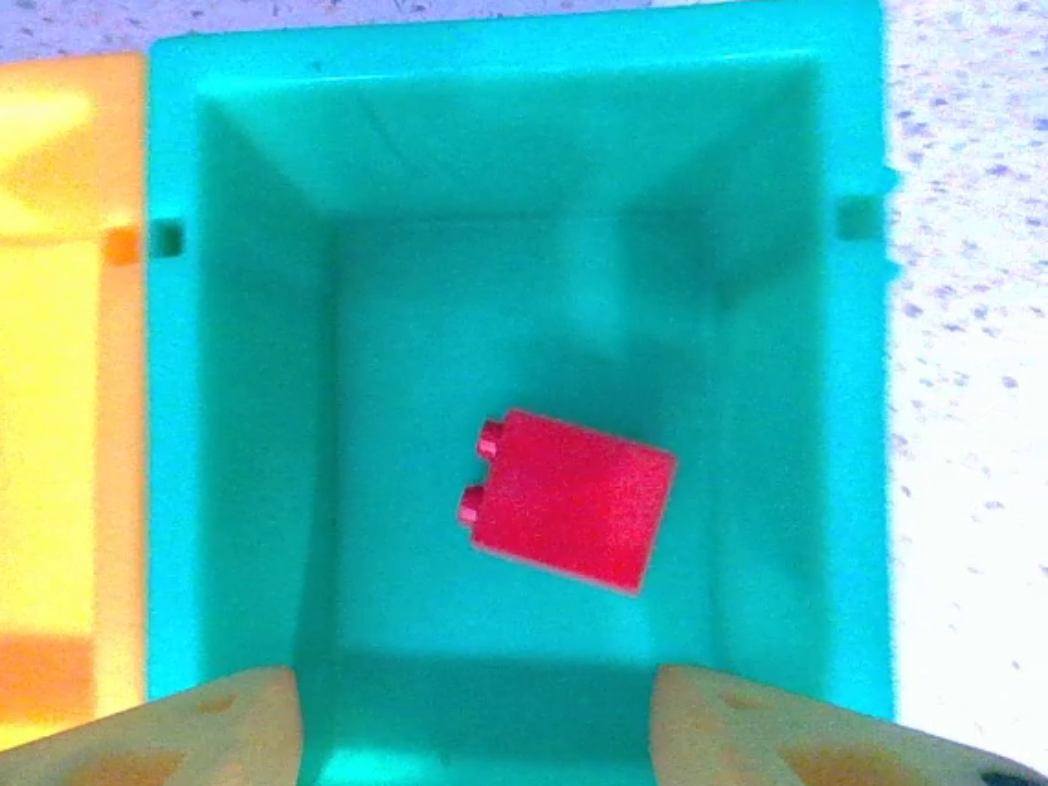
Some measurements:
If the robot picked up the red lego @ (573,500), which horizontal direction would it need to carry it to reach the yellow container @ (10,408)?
left
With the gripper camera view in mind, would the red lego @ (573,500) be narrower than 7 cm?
Yes
